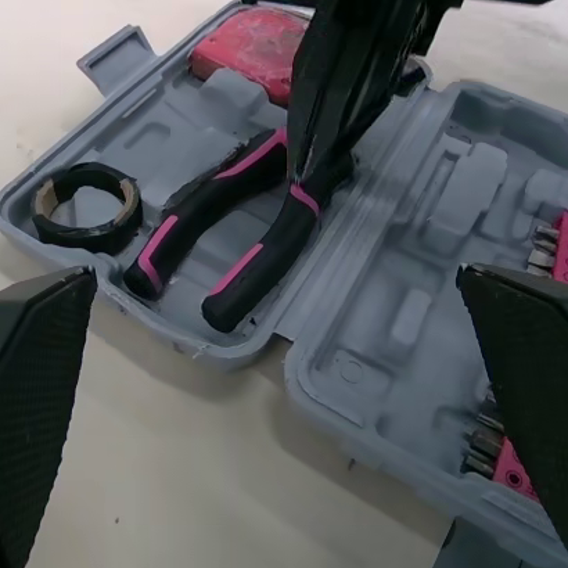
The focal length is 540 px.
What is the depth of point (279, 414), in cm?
17.5
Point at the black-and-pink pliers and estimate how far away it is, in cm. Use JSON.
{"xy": [259, 270], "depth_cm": 18.7}
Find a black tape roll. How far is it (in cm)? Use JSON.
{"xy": [79, 227], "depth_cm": 20.5}
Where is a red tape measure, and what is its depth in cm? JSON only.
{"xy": [252, 43], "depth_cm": 28.7}
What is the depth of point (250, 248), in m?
0.209
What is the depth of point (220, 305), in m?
0.183
